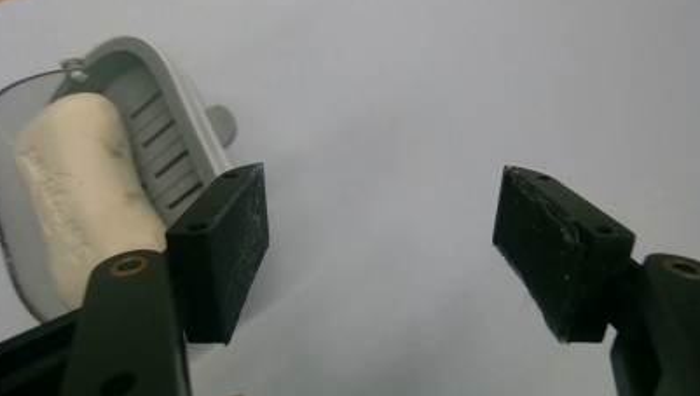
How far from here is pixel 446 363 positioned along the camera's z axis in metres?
0.19

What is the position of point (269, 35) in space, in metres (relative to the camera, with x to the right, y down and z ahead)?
(-0.049, -0.100, 0.235)

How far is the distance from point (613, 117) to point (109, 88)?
28.6 centimetres

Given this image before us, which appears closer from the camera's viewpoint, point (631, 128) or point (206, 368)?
point (206, 368)

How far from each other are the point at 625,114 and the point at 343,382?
235mm

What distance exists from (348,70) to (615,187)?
17.5 centimetres

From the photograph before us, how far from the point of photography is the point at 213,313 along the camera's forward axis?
3.06 inches

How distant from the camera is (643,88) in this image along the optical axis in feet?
0.79

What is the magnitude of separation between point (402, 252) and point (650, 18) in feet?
0.78

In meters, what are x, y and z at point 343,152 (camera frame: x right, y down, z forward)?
(-0.004, -0.026, 0.217)

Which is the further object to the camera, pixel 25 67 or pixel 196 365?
pixel 25 67

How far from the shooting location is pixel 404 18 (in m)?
0.25

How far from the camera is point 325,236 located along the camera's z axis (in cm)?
20.3

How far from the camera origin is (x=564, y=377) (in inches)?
7.41

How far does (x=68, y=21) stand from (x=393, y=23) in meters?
0.20

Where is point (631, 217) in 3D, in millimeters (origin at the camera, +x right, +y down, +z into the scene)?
(165, 11, 217)

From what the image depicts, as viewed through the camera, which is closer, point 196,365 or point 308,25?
point 196,365

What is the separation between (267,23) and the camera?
0.24m

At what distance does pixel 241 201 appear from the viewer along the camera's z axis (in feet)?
0.30

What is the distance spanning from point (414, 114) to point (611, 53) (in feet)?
0.47

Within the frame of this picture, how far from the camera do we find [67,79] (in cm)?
17.2
